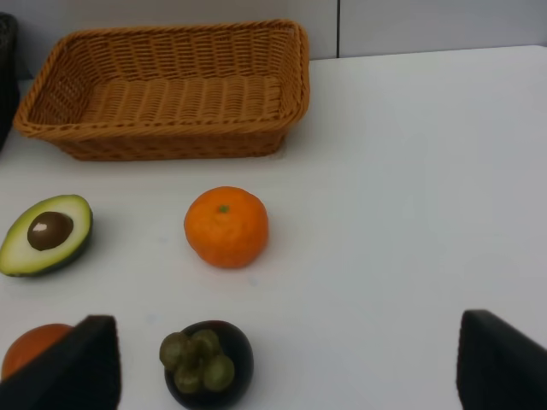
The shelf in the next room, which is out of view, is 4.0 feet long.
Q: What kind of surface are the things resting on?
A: A plain white tabletop
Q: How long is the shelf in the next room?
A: The shelf in the next room is 4.0 feet long.
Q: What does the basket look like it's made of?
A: Woven wicker
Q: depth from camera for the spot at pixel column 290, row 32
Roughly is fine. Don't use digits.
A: Sixty-one centimetres
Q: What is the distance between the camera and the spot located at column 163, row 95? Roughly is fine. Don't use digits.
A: Sixty-six centimetres
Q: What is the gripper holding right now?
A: Nothing
